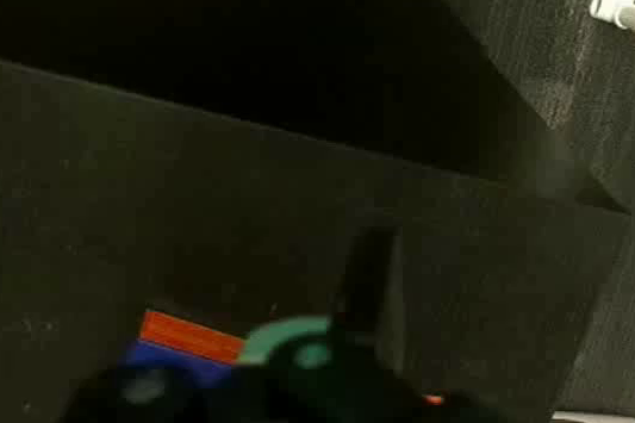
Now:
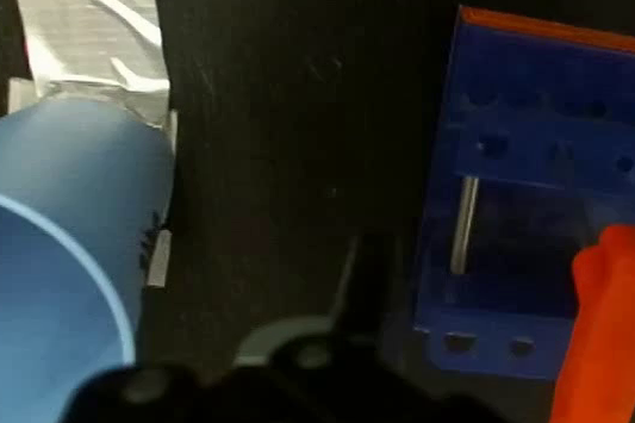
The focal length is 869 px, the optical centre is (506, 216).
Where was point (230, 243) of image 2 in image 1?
out of view
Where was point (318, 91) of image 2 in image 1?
[29, 341]
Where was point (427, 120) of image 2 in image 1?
hidden
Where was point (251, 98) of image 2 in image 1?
out of view
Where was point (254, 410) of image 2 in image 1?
on the gripper
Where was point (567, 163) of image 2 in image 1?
out of view
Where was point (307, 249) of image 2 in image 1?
out of view
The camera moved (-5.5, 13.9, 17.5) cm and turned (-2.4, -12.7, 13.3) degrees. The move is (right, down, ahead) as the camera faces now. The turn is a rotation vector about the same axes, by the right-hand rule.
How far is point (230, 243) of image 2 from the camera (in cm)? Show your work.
In image 1: out of view, so can't triangulate
Depth ≈ 35.5 cm
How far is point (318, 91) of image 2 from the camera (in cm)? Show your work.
In image 1: (29, 341)
Lens distortion: small
With the camera's turn undone = (29, 341) rotated by (2.4, 12.7, -13.3) degrees = (289, 371)
Shift in y = 371 - 91 = 280 px
Pixels from centre = 371 - 216 = 155 px
Depth = (focal length × move down - pixels from centre × move ahead) / shift = (869 × 13.9 - 155 × 17.5) / 280 = (12079.1 - 2712.5) / 280 = 9366.6 / 280 = 33.5 cm
